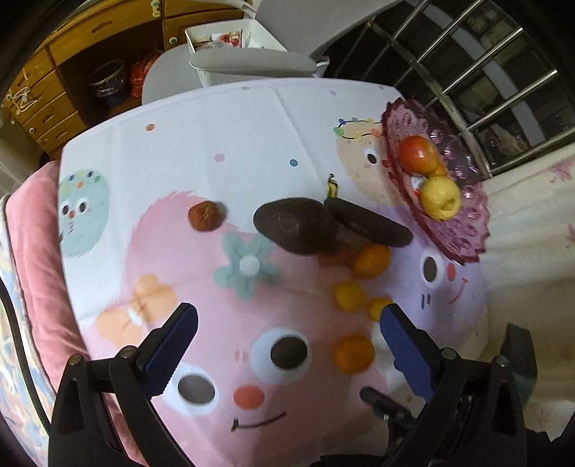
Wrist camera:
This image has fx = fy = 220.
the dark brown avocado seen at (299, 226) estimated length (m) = 0.08
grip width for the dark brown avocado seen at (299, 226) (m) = 0.05
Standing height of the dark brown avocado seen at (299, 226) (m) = 0.05
